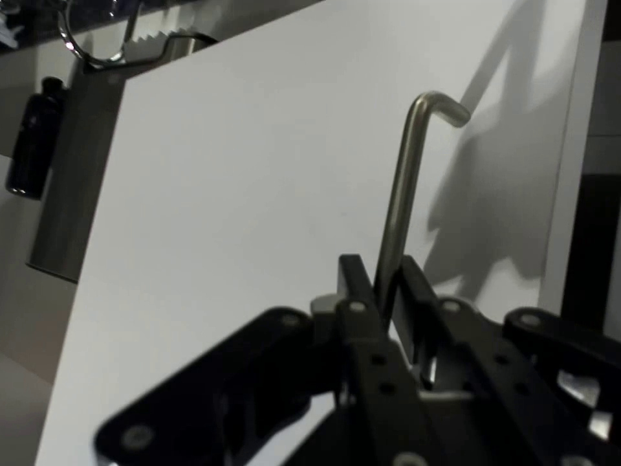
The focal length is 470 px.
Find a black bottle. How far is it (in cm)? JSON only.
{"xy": [33, 153], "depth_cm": 114.2}
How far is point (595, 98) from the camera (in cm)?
22.8
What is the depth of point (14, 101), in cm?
151.6
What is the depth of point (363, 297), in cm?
13.3
